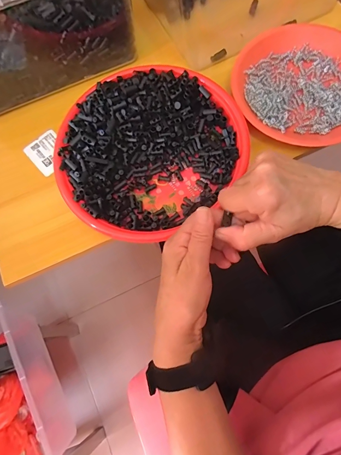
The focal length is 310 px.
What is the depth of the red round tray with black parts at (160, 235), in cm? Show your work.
Endpoints: (53, 153), (250, 153)
True size ≈ 25.1 cm
Apparent size = 250 − 53 = 197 px
Depth = focal length × true size ÷ apparent size = 310 × 25.1 ÷ 197 = 39.5 cm
